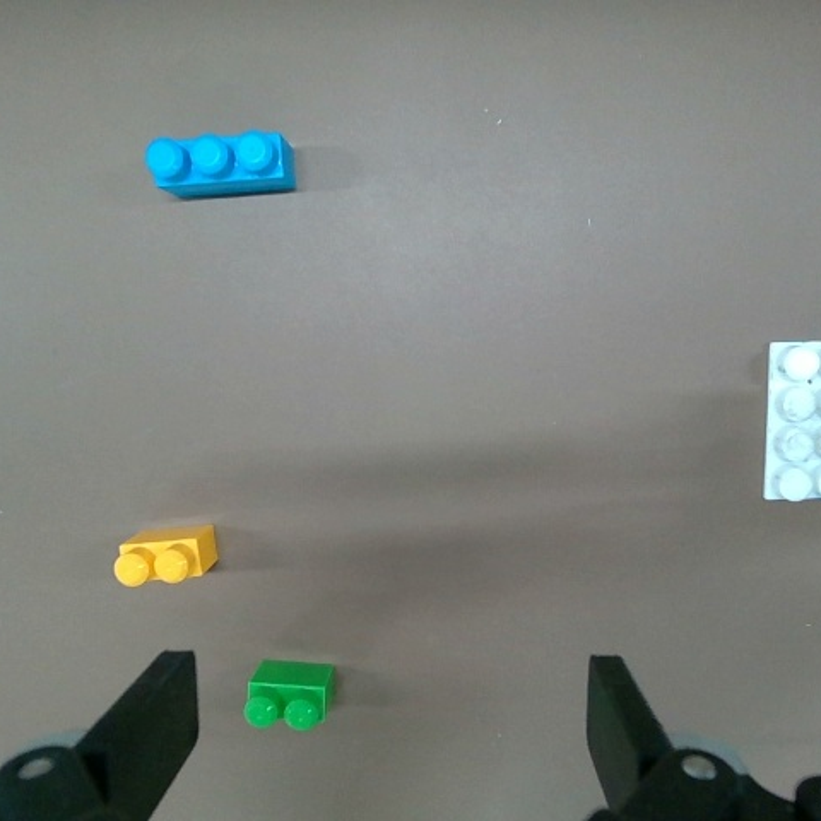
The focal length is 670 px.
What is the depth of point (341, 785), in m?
0.581
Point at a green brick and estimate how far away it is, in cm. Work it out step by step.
Position in the image: (291, 693)
Edge pixels: (247, 692), (333, 698)
Span in pixels = √((333 - 247)² + (698 - 692)²) = 86 px
Actual span ≈ 6.8 cm
Distance from the camera = focal length × actual span / span in pixels = 670 × 6.8 / 86 = 53.0 cm
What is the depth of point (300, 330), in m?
0.526
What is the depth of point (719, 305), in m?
0.521
